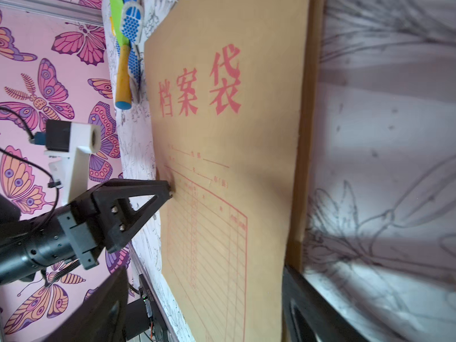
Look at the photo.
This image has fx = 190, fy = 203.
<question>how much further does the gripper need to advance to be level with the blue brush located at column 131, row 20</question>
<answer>About 0.259 m, forward only.</answer>
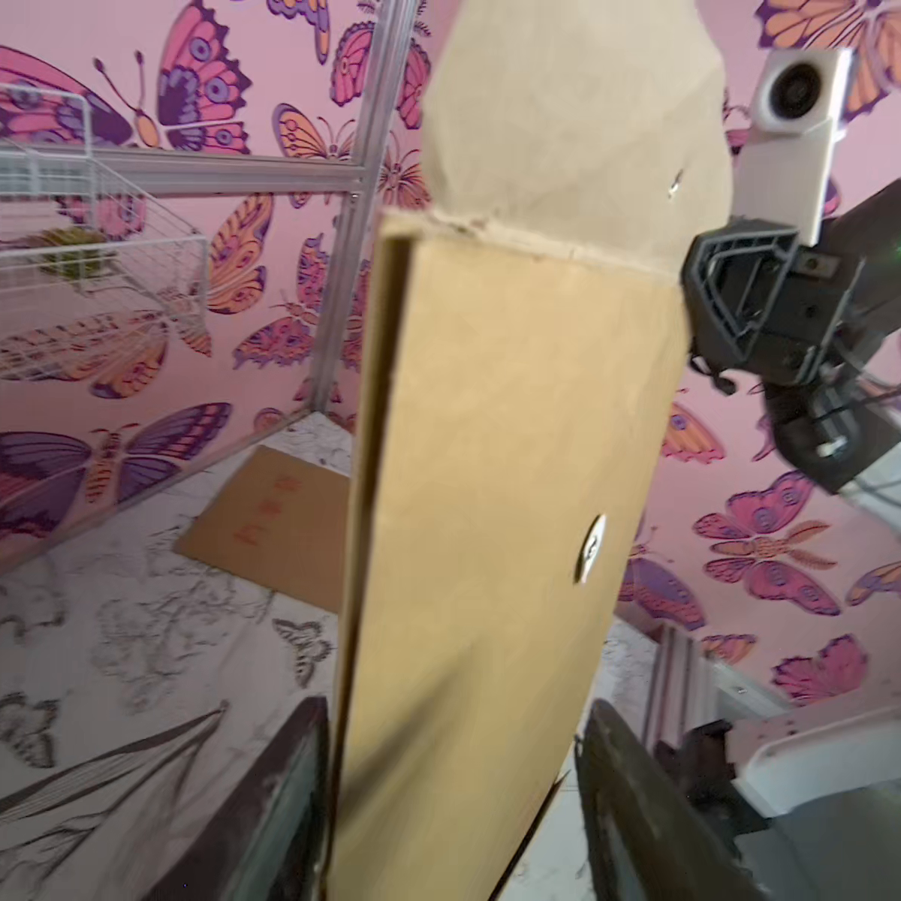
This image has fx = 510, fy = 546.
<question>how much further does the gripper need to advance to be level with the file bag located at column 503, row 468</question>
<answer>About 0.013 m, forward only.</answer>
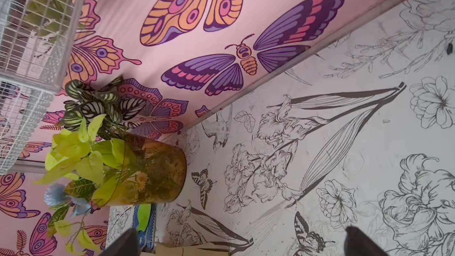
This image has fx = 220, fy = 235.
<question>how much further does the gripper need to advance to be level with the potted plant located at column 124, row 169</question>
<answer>About 0.300 m, forward only.</answer>
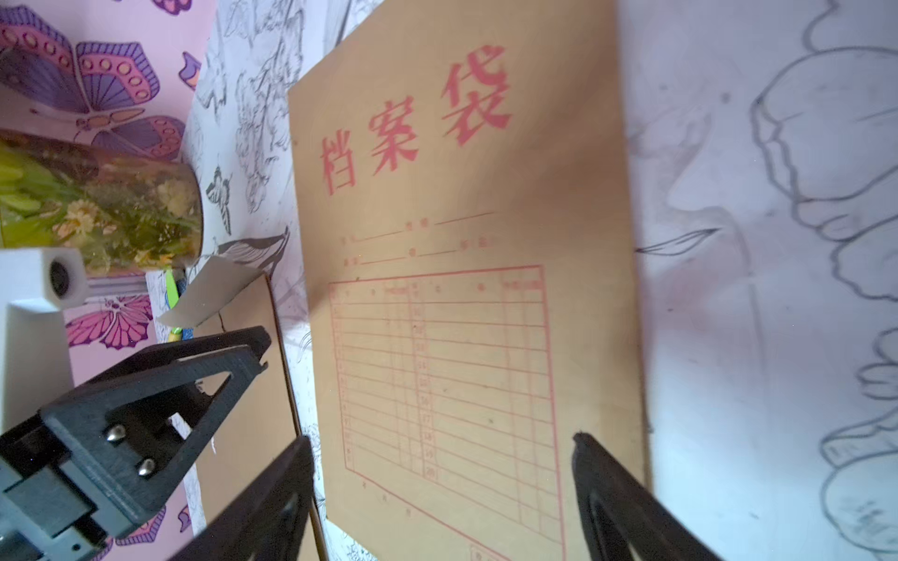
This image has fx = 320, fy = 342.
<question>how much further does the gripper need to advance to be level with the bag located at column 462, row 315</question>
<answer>About 0.081 m, forward only.</answer>
